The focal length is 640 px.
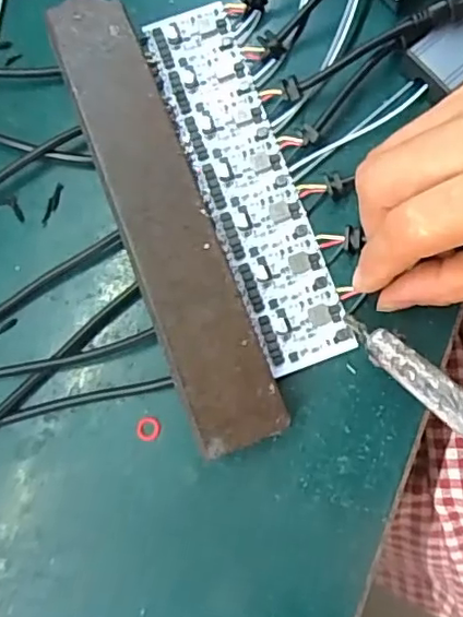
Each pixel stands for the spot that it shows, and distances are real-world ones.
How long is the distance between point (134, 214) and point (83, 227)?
44 millimetres

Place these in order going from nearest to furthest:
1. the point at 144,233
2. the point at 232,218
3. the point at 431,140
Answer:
the point at 431,140 → the point at 144,233 → the point at 232,218

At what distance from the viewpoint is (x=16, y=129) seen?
294mm

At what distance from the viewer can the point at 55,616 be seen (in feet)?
0.878

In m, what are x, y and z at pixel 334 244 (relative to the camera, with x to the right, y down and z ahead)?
(0.045, -0.029, 0.274)

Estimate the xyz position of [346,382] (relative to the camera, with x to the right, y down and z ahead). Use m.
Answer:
(0.049, 0.031, 0.269)

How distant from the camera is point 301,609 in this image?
26.2 cm

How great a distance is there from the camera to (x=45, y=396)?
279 mm

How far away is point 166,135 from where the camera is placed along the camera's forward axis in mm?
267

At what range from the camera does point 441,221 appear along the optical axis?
0.203 m

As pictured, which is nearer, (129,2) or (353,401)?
(353,401)

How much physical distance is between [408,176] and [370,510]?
13.6cm

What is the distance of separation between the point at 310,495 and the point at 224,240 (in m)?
0.112

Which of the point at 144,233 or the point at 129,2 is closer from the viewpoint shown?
the point at 144,233

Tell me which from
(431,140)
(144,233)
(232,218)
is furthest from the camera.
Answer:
(232,218)

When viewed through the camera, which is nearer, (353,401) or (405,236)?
(405,236)

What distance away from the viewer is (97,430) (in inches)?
10.88

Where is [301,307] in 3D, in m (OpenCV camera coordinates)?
(0.031, -0.001, 0.273)

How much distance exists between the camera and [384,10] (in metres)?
0.289

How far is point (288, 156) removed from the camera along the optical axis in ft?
0.923

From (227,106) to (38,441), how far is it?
6.54 inches

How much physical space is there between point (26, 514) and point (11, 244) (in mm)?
113

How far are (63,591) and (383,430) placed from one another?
0.141 metres
